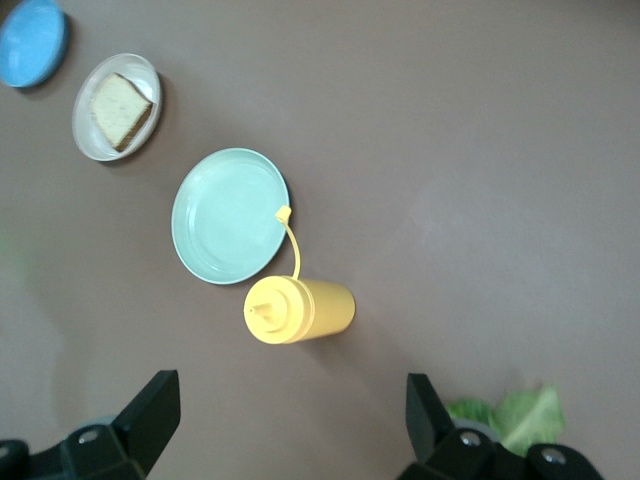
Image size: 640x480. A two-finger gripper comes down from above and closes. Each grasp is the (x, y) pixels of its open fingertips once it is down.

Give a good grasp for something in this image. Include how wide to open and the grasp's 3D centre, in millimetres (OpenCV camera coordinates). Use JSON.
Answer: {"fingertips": [[278, 352], [279, 268]], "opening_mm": 77, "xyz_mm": [-40, 63, 359]}

